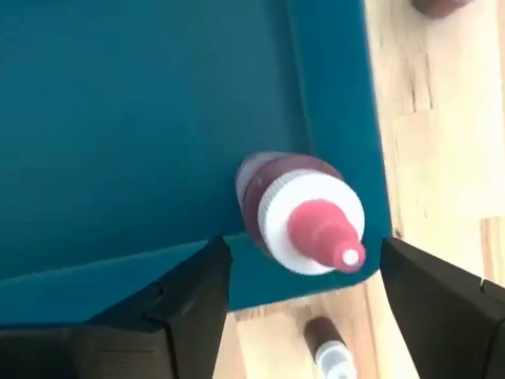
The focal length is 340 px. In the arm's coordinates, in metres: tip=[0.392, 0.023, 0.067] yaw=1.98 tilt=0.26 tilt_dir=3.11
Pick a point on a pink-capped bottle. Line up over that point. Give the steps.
Pink-capped bottle: pixel (301, 210)
Spot straight below the gripper: (306, 250)
Gap right in the picture ≈ -0.006 m
Gap up in the picture ≈ 0.017 m
Picture right, in the arm's axes = (cos(yaw), sin(yaw)) = (cos(1.98), sin(1.98)) = (-0.398, 0.917)
Picture up, in the arm's axes = (-sin(yaw), cos(yaw)) = (-0.917, -0.398)
Move = gap right * picture right + gap up * picture up = -0.006 * (-0.398, 0.917) + 0.017 * (-0.917, -0.398) = (-0.013, -0.012) m
New position = tip + move = (0.392, 0.023) + (-0.013, -0.012) = (0.379, 0.011) m
Length of the move = sqrt((-0.013)^2 + (-0.012)^2) = 0.018 m
Lined up before the move (within 0.02 m)? 0.018 < 0.02, so yes
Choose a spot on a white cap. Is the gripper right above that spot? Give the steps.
White cap: pixel (334, 359)
Spot straight below the gripper: (306, 250)
Gap right in the picture ≈ 0.024 m
Gap up in the picture ≈ -0.069 m
Picture right, in the arm's axes = (cos(yaw), sin(yaw)) = (cos(1.98), sin(1.98)) = (-0.398, 0.917)
Picture up, in the arm's axes = (-sin(yaw), cos(yaw)) = (-0.917, -0.398)
Move = gap right * picture right + gap up * picture up = 0.024 * (-0.398, 0.917) + (-0.069) * (-0.917, -0.398) = (0.054, 0.049) m
New position = tip + move = (0.392, 0.023) + (0.054, 0.049) = (0.446, 0.072) m
Length of the move = sqrt(0.054^2 + 0.049^2) = 0.073 m
Lined up (within 0.02 m)? 0.073 >= 0.02, so no
